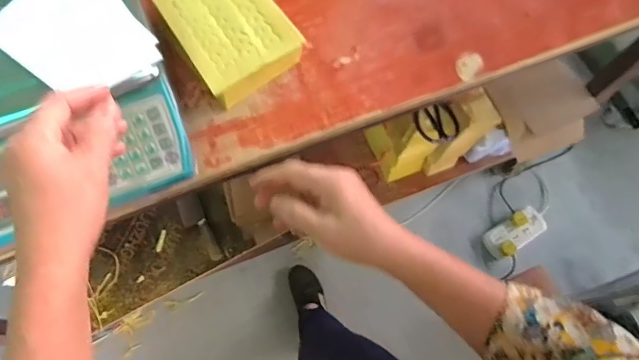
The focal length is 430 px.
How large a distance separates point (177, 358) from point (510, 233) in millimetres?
1125

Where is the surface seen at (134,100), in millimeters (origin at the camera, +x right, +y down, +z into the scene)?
(-204, -87, 468)

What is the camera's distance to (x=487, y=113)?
0.941 meters

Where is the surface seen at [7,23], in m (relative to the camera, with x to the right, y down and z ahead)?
(-0.339, -0.168, 0.461)

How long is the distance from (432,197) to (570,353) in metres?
1.107

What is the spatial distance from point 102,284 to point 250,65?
2.477 feet

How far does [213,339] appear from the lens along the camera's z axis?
1.287 meters

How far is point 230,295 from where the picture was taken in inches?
51.49

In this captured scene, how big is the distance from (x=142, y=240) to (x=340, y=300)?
0.604 meters

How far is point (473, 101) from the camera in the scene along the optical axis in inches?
36.34

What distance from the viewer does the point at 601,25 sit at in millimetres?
625

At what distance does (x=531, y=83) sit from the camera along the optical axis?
3.189 ft

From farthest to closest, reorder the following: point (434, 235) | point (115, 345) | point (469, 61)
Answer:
point (434, 235) > point (115, 345) > point (469, 61)

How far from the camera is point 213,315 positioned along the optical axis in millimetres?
1301

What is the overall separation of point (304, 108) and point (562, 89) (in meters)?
0.671

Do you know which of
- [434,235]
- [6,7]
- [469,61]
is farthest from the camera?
[434,235]

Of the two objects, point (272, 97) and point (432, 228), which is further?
point (432, 228)

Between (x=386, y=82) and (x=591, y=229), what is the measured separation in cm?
130.8

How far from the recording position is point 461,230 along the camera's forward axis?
4.669ft

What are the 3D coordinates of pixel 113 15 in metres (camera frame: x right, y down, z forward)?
(-0.229, -0.181, 0.478)

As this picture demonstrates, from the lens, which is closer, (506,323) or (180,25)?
(506,323)

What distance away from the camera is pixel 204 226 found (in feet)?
3.351

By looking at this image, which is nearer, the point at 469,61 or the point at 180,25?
the point at 180,25
